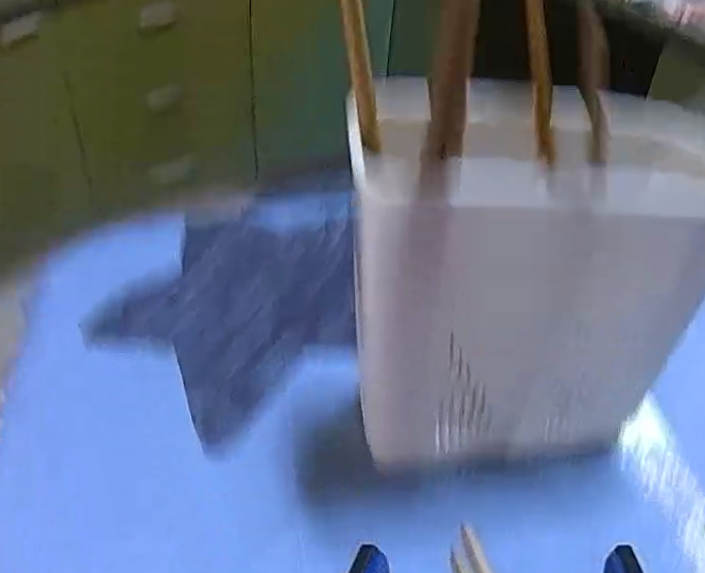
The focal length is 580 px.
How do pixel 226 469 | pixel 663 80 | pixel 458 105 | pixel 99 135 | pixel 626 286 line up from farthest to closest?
pixel 99 135 > pixel 663 80 > pixel 226 469 > pixel 626 286 > pixel 458 105

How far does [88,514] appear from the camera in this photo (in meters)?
0.255

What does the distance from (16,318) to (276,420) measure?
145.8 cm

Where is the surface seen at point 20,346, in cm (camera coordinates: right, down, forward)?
(-22.6, 2.5, 34.6)

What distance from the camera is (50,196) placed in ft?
4.659

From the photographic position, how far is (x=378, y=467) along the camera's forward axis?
26.9 centimetres

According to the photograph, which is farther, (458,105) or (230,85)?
(230,85)

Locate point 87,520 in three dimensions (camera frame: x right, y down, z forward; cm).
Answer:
(-13.7, 10.4, 25.2)

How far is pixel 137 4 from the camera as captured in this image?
1.219m

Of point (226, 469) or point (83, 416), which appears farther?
point (83, 416)

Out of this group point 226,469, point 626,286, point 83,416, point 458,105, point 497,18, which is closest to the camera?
point 458,105

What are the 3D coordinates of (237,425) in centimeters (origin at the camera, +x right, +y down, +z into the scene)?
(-6.0, 6.8, 29.1)

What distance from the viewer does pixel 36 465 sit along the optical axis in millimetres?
277

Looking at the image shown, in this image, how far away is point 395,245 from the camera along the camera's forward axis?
7.05 inches

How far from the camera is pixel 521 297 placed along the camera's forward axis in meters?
0.196

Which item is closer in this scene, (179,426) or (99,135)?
(179,426)

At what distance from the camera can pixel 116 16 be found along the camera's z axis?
1.214 metres

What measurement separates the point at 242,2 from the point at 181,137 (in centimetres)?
39.2

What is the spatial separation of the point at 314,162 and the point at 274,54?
39.9 centimetres

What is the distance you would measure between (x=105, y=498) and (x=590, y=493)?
243 mm

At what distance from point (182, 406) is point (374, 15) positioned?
146.7 cm

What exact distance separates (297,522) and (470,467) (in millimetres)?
88

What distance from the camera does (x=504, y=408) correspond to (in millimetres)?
243
